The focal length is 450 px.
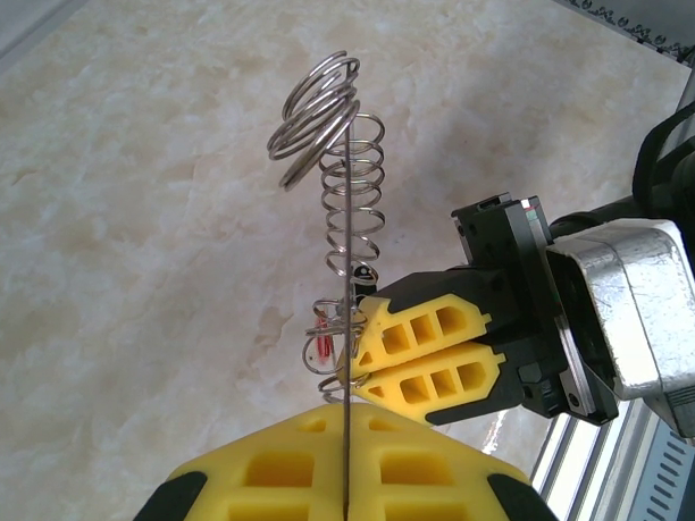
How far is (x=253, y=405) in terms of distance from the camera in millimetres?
406

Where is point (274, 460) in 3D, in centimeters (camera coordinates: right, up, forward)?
(-1.2, -3.2, 7.2)

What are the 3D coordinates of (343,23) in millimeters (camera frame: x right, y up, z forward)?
(-5, 307, 575)

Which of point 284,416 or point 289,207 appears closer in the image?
point 284,416

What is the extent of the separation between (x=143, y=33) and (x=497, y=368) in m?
0.578

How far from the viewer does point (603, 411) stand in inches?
7.12

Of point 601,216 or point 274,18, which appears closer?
point 601,216

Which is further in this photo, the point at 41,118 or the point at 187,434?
the point at 41,118

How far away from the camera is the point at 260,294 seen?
443mm

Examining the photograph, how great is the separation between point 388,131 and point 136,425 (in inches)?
15.82

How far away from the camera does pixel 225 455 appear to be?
0.069 metres

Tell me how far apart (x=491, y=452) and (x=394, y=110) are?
1.261 feet

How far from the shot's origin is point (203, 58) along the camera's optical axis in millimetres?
536

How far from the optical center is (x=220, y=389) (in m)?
0.409

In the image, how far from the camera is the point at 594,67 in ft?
1.922

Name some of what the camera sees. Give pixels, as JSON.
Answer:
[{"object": "keyring", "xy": [349, 248]}, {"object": "red tag", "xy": [325, 345]}]

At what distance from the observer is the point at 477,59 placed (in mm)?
573

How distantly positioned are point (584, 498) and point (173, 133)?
55.4 centimetres
